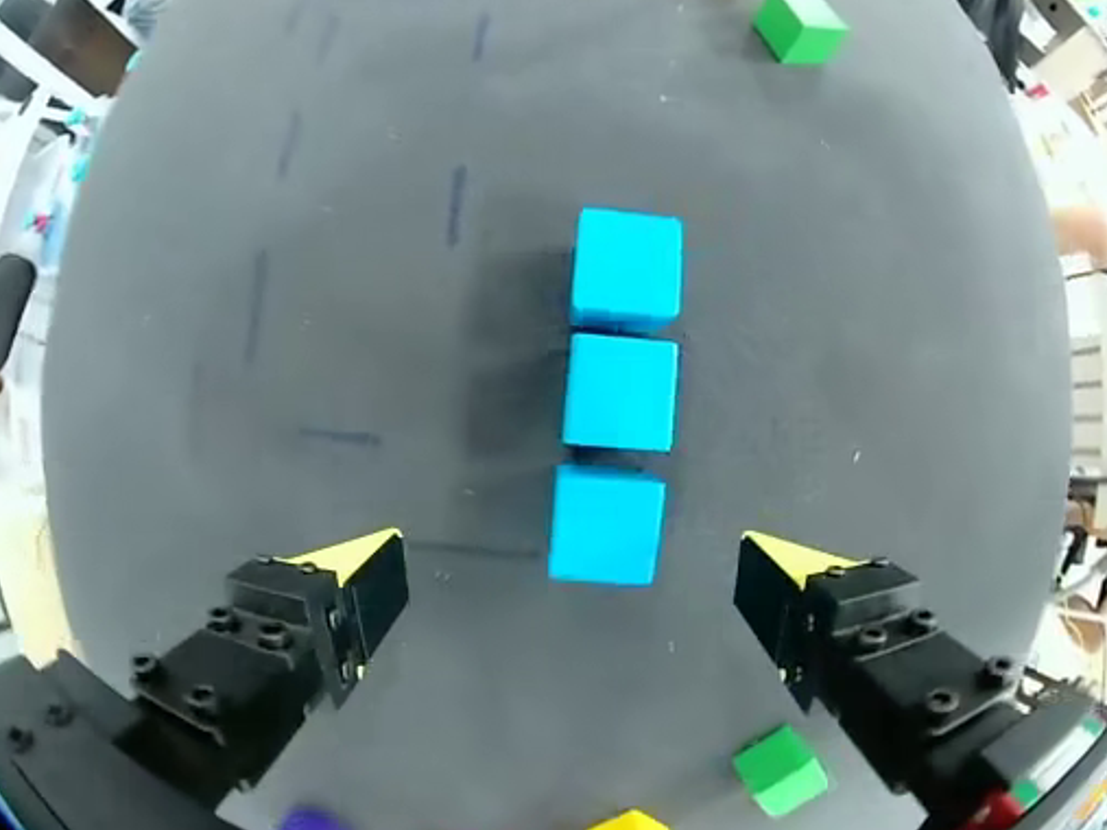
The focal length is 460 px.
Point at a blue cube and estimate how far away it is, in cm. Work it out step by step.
Pixel: (608, 512)
Edges: (554, 521), (661, 530)
Size in pixels = sqrt((661 - 554)**2 + (530 - 521)**2) = 107 px
Real size ~ 3.0 cm
Distance = focal length * real size / size in pixels = 460 * 3.0 / 107 = 12.9 cm
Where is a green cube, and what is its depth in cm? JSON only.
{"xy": [802, 31], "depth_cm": 14.2}
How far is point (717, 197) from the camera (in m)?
0.160
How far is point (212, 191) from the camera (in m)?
0.155
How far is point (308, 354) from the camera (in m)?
0.150
